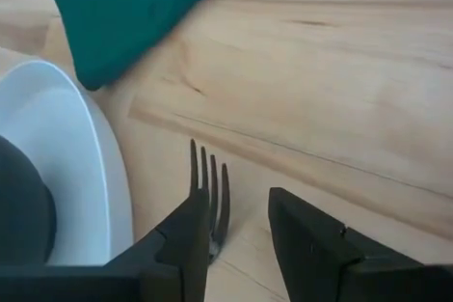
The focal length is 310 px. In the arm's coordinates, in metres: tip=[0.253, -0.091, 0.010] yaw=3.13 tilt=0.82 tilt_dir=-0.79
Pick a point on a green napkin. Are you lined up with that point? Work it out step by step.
Green napkin: at (124, 7)
Spot straight below the gripper: (273, 199)
Error right in the picture ≈ -0.085 m
Error up in the picture ≈ 0.114 m
Picture right, in the arm's axes = (cos(yaw), sin(yaw)) = (cos(3.13), sin(3.13)) = (-1.000, 0.012)
Picture up, in the arm's axes = (-sin(yaw), cos(yaw)) = (-0.012, -1.000)
Move = error right × picture right + error up × picture up = -0.085 × (-1.000, 0.012) + 0.114 × (-0.012, -1.000) = (0.084, -0.115) m
Goal = tip + move = (0.253, -0.091) + (0.084, -0.115) = (0.337, -0.206) m
Distance to move = √(0.084² + (-0.115)²) = 0.142 m
Lined up (within 0.02 m)? 0.142 ≥ 0.02, so no
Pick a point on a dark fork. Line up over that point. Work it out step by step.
Dark fork: at (219, 205)
Spot straight below the gripper: (273, 199)
Error right in the picture ≈ -0.027 m
Error up in the picture ≈ -0.002 m
Picture right, in the arm's axes = (cos(yaw), sin(yaw)) = (cos(3.13), sin(3.13)) = (-1.000, 0.012)
Picture up, in the arm's axes = (-sin(yaw), cos(yaw)) = (-0.012, -1.000)
Move = error right × picture right + error up × picture up = -0.027 × (-1.000, 0.012) + (-0.002) × (-0.012, -1.000) = (0.027, 0.002) m
Goal = tip + move = (0.253, -0.091) + (0.027, 0.002) = (0.280, -0.089) m
Distance to move = √(0.027² + 0.002²) = 0.027 m
Already lined up (within 0.02 m)? 0.027 ≥ 0.02, so no
